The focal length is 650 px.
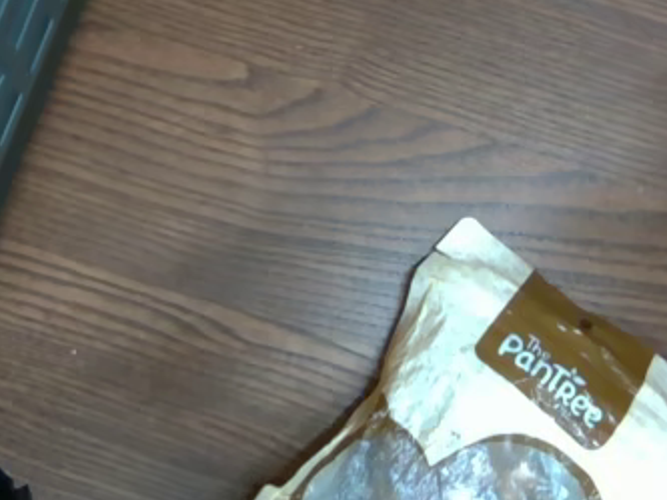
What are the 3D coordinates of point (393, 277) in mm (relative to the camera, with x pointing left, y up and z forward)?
(-30, -14, 327)

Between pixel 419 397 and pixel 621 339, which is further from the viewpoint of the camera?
pixel 621 339

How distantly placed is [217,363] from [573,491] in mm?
175

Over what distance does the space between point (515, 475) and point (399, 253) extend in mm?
118

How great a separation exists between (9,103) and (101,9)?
95 mm

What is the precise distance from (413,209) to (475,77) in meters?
0.079

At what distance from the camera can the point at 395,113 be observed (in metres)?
0.340

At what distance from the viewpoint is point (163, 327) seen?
32.0 cm

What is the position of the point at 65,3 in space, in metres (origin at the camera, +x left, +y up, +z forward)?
(0.120, 0.111, 0.296)

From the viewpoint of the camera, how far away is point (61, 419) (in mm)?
312

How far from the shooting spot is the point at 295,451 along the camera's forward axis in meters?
0.313

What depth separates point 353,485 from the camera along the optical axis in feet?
0.923

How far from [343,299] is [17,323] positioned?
16.1cm

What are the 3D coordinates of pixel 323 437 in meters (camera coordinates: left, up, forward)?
(0.005, -0.091, 0.314)

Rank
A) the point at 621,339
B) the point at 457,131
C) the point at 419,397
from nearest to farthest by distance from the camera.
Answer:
the point at 419,397 → the point at 621,339 → the point at 457,131

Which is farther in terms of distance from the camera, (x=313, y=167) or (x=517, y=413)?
(x=313, y=167)

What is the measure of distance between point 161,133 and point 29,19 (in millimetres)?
84

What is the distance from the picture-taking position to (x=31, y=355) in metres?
0.316

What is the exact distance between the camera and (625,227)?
0.334 m

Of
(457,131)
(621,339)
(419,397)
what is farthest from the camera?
(457,131)

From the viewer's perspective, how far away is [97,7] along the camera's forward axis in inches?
13.56

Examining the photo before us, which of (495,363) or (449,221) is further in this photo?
(449,221)

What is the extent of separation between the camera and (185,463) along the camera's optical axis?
1.020ft
